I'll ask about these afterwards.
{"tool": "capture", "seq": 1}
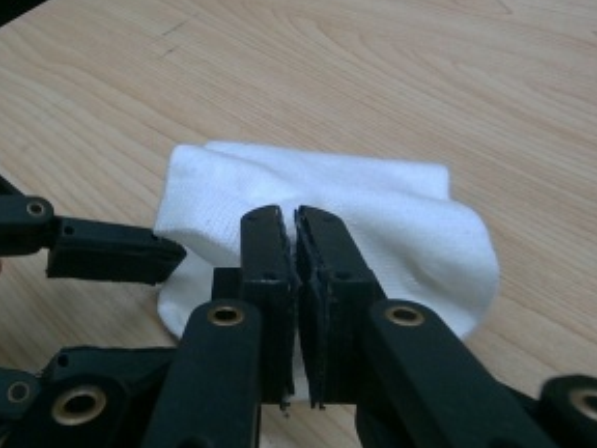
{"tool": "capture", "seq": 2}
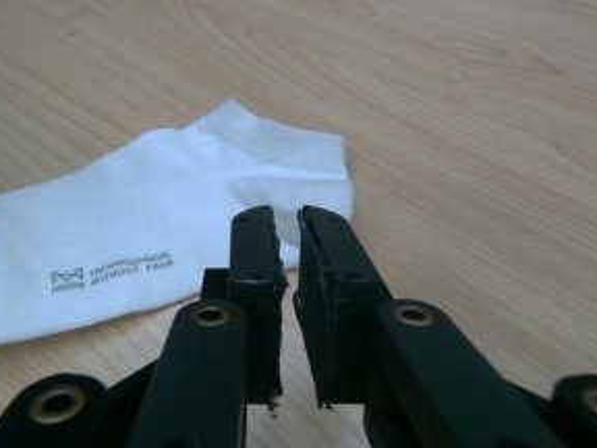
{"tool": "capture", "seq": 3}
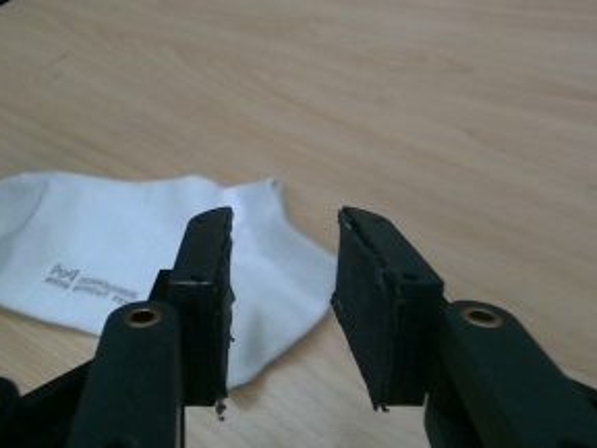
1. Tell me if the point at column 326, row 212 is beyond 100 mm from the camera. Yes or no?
Yes
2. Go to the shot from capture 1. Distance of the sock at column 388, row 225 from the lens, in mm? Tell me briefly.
About 96 mm.
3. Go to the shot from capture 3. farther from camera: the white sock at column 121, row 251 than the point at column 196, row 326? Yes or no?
Yes
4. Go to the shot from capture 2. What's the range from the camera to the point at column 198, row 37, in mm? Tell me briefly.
Somewhere near 254 mm.
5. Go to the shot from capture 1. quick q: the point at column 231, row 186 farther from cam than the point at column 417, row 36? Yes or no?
No
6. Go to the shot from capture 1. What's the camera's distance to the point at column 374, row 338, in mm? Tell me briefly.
I'd say 69 mm.
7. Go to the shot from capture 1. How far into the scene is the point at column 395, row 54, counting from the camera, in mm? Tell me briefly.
About 228 mm from the camera.
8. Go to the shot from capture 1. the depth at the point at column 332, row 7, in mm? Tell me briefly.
Its depth is about 265 mm.
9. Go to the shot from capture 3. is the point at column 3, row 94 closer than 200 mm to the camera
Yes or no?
No
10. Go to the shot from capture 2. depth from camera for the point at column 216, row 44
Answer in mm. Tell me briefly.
Approximately 249 mm.
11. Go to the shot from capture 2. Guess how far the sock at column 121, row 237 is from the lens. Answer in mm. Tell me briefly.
About 165 mm.
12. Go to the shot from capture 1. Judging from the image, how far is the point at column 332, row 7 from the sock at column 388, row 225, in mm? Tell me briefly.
approx 212 mm
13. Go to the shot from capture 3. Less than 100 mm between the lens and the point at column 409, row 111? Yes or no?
No
